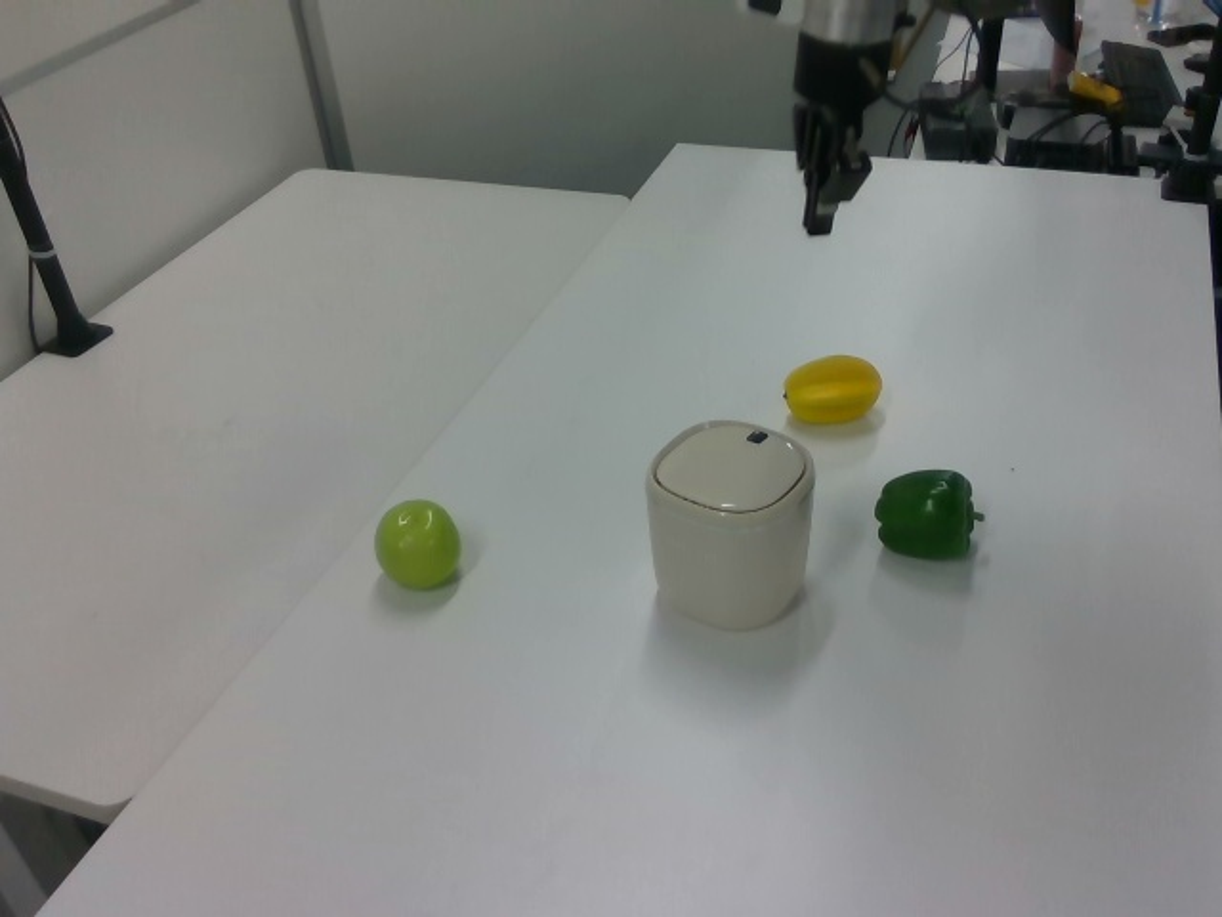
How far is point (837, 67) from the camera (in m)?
0.908
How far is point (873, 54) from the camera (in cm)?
90.3
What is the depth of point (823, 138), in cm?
96.1
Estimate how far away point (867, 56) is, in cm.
90.4
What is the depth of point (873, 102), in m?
0.933
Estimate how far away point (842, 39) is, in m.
0.886
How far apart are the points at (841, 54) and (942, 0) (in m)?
0.124
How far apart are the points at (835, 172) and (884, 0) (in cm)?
13.6
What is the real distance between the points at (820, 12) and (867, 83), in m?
0.070
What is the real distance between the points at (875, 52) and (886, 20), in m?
0.030
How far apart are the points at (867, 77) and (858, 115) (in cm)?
3.1
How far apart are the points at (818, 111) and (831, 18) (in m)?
0.105
